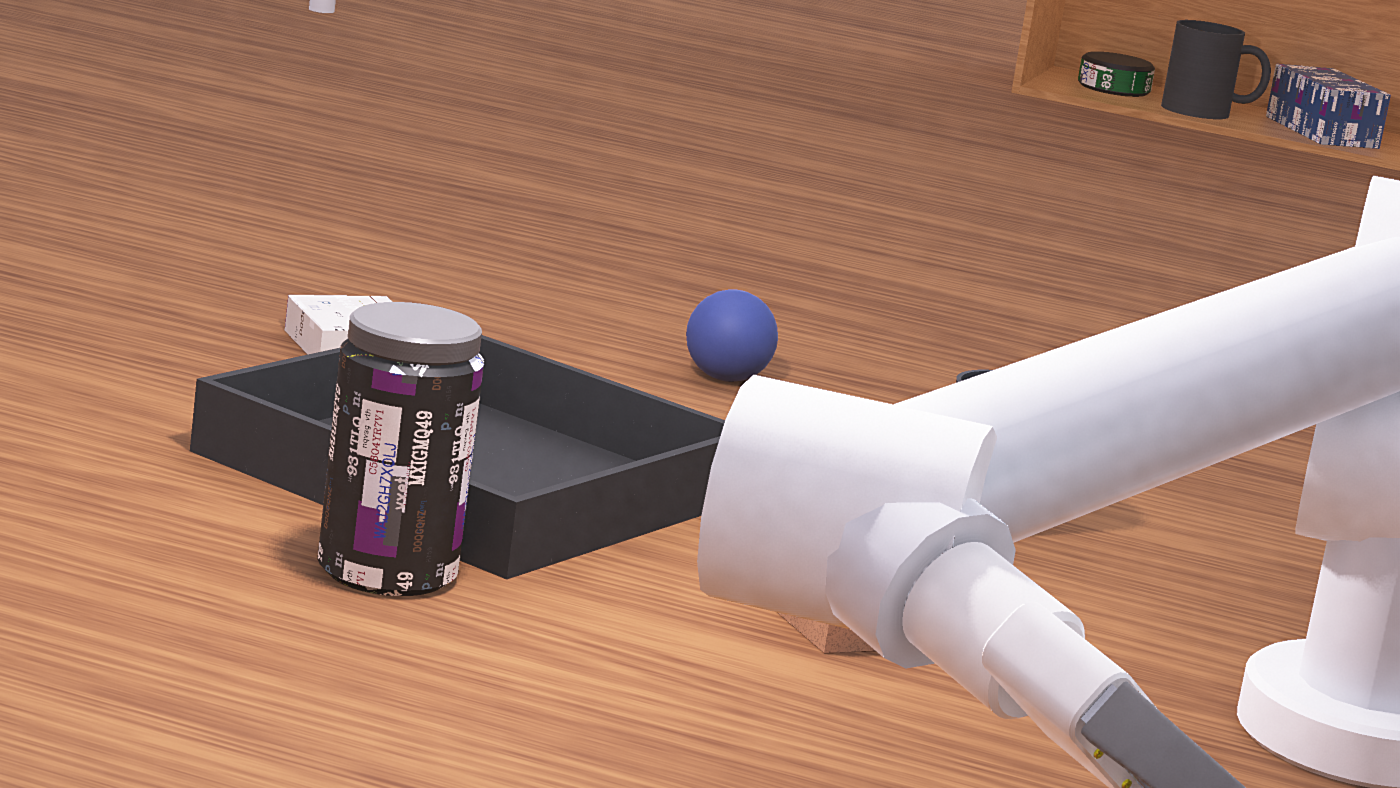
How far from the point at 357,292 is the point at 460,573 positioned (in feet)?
1.893

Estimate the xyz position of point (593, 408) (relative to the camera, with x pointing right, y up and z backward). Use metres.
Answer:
(-0.070, -0.010, -2.026)

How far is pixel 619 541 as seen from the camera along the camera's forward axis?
1.866 metres

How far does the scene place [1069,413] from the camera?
4.762 feet

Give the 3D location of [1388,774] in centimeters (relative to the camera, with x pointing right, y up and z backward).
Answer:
(37.2, -20.5, -165.4)

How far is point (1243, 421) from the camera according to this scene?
1.526 metres

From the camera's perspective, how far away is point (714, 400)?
7.140 feet

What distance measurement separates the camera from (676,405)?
6.525 feet

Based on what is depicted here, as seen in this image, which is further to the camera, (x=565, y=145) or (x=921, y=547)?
(x=565, y=145)

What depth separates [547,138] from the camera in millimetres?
2911

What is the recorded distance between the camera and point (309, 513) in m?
1.840

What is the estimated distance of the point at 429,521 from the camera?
5.635ft

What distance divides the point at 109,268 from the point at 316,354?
36.0 cm

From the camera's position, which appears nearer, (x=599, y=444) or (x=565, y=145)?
(x=599, y=444)

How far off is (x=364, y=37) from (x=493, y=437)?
1.322 metres

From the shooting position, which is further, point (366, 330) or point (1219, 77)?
point (1219, 77)

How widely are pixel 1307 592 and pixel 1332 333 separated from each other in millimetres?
427
